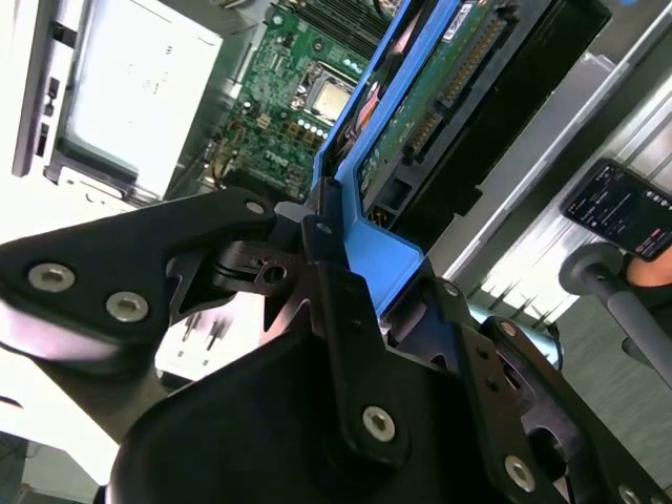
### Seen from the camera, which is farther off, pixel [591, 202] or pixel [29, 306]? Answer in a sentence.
Between pixel [591, 202] and pixel [29, 306], the more distant from the lens is pixel [591, 202].

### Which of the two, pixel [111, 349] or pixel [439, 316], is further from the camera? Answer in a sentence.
Ranking pixel [111, 349] and pixel [439, 316] by depth, the farther comes out as pixel [439, 316].

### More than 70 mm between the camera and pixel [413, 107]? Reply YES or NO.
YES

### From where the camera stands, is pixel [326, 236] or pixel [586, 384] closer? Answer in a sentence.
Between pixel [586, 384] and pixel [326, 236], the nearer to the camera turns out to be pixel [326, 236].

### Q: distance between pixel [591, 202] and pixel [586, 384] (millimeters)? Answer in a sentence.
The actual distance between pixel [591, 202] and pixel [586, 384] is close to 1790 mm.

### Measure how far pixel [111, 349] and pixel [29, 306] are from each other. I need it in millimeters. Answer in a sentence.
The Euclidean distance from pixel [111, 349] to pixel [29, 306] measures 13 mm.

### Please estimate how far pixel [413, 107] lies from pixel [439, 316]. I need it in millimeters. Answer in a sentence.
The distance of pixel [413, 107] from pixel [439, 316] is about 68 mm.

